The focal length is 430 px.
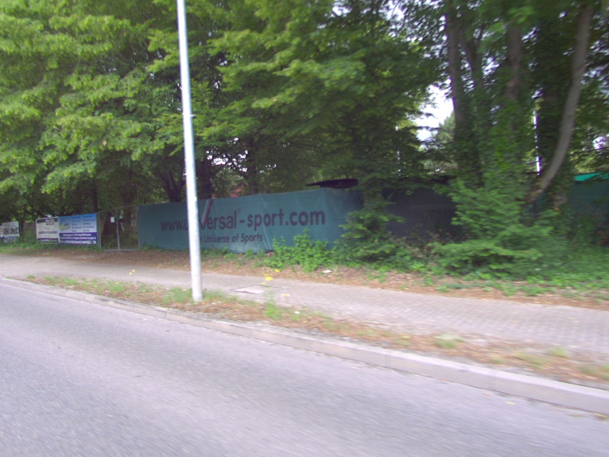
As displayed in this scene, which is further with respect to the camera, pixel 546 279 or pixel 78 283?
pixel 78 283

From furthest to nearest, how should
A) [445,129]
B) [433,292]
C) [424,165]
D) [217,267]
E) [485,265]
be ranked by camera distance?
[217,267] → [424,165] → [445,129] → [485,265] → [433,292]

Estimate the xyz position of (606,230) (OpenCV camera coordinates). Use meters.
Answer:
(8.32, 0.05, 12.66)

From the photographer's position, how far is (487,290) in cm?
774

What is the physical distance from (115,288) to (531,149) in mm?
9174

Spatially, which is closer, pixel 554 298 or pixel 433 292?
pixel 554 298

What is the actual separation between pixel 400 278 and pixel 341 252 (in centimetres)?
200

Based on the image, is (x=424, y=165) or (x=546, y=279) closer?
(x=546, y=279)

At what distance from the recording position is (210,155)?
44.3 feet

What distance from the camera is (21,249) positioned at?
26.6m

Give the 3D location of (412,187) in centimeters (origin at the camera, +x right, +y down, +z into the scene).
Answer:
(286, -106, 1175)

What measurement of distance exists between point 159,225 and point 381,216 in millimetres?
10363

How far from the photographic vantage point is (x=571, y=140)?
10791 millimetres

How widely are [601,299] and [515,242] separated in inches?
82.7

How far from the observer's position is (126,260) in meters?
15.5

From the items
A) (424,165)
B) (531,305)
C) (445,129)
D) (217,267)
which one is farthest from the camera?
(217,267)

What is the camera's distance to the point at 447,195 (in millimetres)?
10391

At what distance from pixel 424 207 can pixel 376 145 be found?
3.12 metres

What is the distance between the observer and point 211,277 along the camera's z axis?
11.0 metres

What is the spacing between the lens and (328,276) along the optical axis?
9936mm

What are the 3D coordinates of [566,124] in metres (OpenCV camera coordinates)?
(6.25, -2.44, 10.85)

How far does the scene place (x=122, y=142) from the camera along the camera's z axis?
10.2 meters

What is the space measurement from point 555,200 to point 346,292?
20.2 ft
